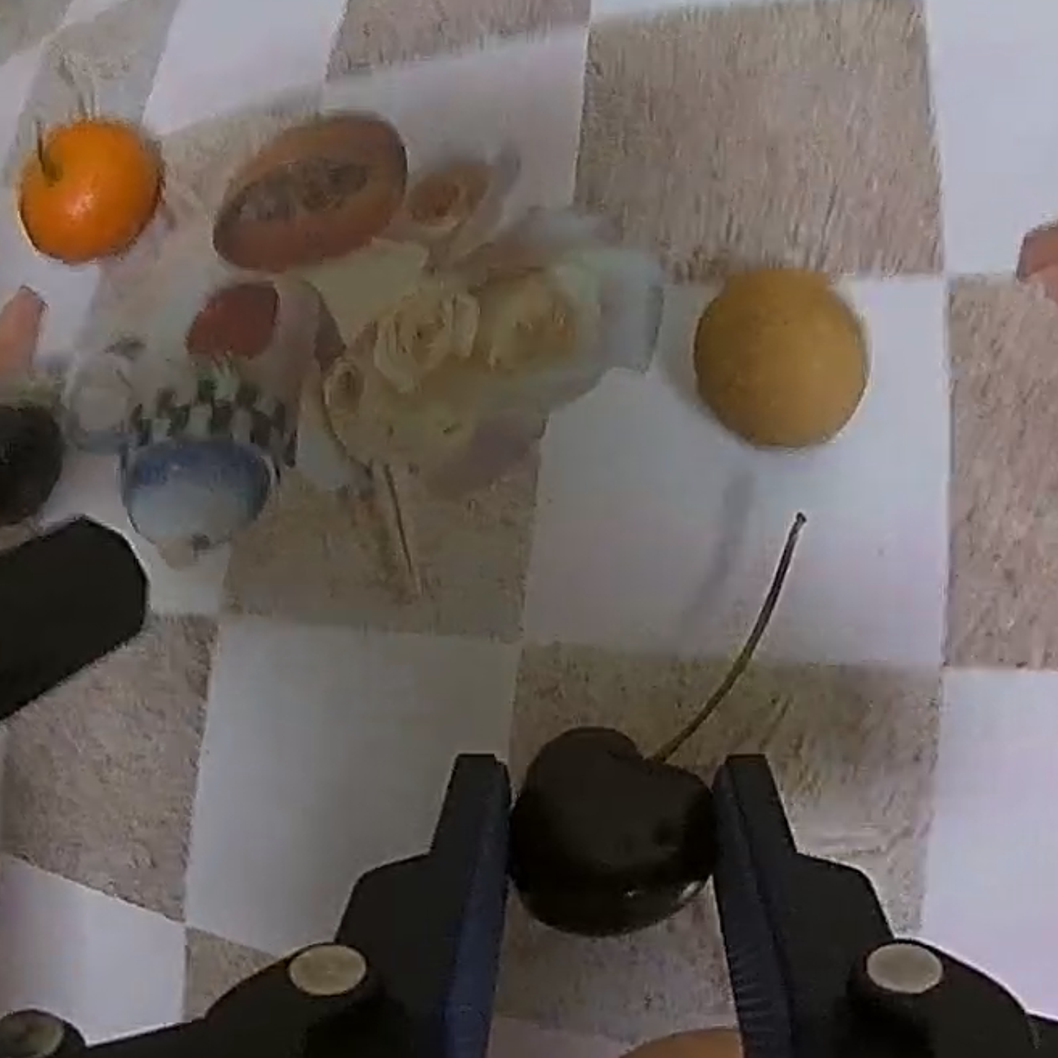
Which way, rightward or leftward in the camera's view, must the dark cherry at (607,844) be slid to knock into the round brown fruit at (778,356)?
rightward
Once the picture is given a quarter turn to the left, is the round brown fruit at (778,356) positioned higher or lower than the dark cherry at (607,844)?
higher
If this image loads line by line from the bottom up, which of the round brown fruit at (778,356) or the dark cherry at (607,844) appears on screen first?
the dark cherry
